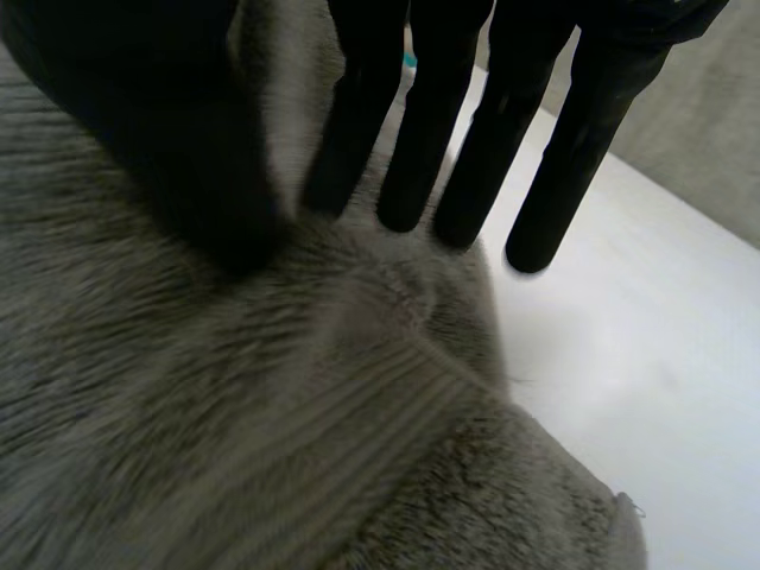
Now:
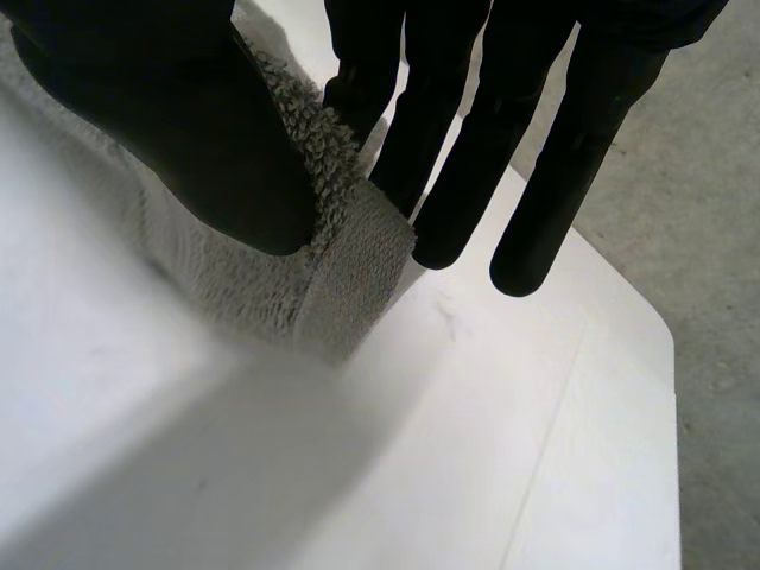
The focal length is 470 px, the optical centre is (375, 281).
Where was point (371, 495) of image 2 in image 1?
out of view
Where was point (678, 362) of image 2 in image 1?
out of view
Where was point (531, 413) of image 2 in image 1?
out of view
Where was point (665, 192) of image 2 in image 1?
out of view
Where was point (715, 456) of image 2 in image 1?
out of view
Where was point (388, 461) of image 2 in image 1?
out of view
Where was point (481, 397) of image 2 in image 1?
out of view
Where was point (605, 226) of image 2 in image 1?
out of view
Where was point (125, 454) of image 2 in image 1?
out of view
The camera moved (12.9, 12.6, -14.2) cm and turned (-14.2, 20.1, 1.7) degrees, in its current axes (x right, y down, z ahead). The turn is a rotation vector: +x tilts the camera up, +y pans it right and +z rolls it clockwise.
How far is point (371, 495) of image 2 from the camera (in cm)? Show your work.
In image 1: out of view, so can't triangulate
Estimated depth: about 22.5 cm
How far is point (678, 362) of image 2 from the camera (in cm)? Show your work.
In image 1: out of view, so can't triangulate
Estimated depth: about 64.8 cm
